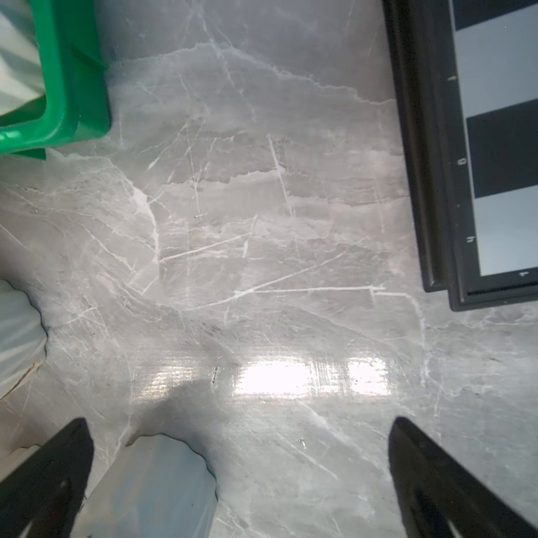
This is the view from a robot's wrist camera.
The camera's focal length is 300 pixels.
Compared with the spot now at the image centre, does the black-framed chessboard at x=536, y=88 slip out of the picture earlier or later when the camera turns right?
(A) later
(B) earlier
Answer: (A)
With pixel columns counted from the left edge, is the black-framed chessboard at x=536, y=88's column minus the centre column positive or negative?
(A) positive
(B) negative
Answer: (A)
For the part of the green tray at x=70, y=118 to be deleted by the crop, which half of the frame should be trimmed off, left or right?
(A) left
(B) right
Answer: (A)
